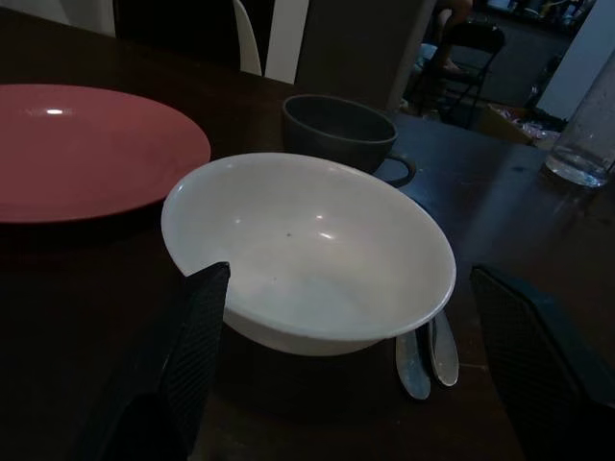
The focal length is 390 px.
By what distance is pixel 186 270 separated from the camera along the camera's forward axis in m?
0.15

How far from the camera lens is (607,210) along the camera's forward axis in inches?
17.06

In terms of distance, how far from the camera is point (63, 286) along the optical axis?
7.31 inches

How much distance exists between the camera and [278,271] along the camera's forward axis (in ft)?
0.72

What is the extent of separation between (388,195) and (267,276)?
0.282 ft

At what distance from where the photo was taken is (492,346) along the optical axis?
3.74 inches

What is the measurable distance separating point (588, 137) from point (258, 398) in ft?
1.66

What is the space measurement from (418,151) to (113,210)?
352mm

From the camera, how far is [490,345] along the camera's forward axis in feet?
0.32

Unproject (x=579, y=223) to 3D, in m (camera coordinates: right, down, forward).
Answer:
(0.272, -0.002, 0.387)

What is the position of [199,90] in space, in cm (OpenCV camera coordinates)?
(-12.9, -16.1, 46.7)

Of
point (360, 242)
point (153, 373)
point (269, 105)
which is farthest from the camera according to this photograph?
point (269, 105)

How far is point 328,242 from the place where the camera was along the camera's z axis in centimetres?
23.5

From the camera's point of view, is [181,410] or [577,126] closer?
[181,410]

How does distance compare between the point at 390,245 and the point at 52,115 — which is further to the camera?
the point at 52,115

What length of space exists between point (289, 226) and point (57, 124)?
0.734ft

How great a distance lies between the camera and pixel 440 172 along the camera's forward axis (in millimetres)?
418

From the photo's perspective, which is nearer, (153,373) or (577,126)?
(153,373)

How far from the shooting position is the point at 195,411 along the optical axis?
77 mm

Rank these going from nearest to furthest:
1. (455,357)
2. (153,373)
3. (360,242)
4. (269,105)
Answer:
(153,373) → (455,357) → (360,242) → (269,105)

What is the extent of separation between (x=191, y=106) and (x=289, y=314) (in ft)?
1.00

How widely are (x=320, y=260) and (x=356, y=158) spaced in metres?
0.08

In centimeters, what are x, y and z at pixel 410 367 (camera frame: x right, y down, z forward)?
(4.9, 6.8, 18.5)
